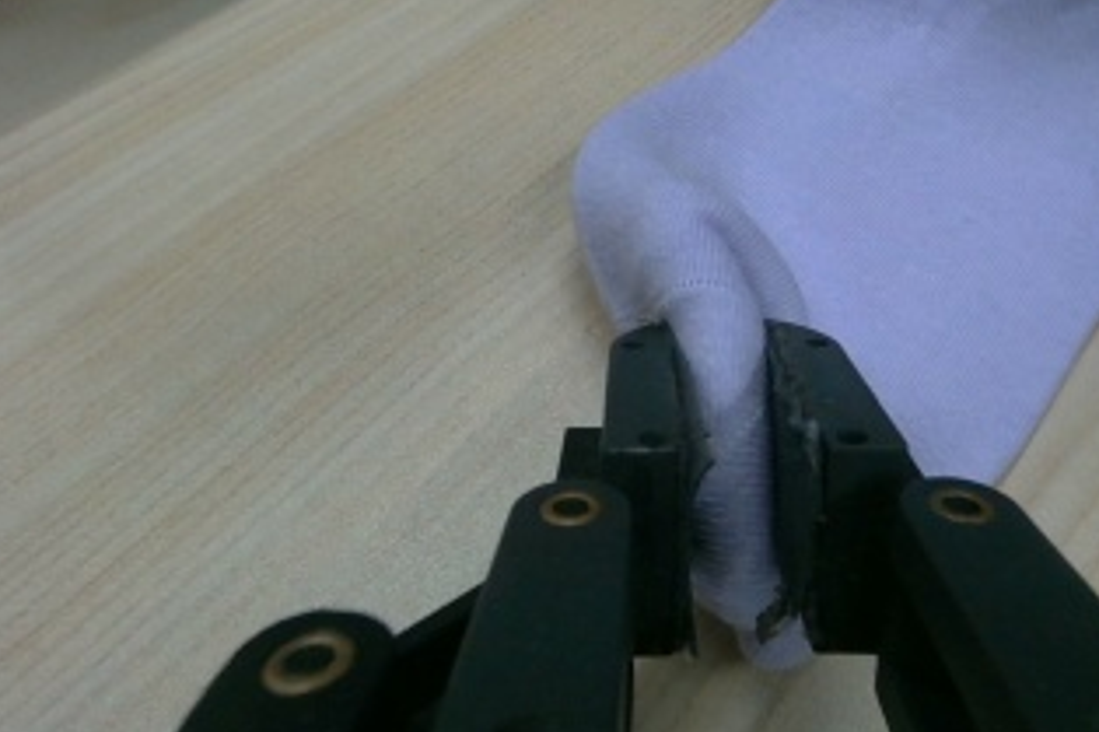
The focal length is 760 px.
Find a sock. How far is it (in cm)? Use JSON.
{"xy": [897, 183], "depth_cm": 12.6}
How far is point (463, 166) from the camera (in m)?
0.14
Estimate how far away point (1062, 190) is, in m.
0.13
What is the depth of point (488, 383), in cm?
11.7
